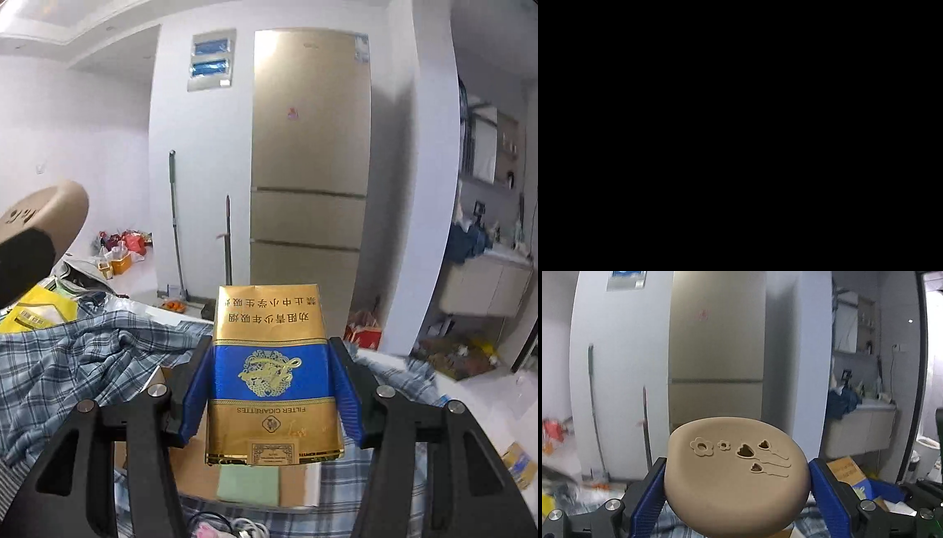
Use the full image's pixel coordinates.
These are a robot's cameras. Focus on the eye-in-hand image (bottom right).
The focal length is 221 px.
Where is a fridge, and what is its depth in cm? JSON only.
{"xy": [717, 328], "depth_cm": 111.8}
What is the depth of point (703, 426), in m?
0.122
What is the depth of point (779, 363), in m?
1.619
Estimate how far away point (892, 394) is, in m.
1.798
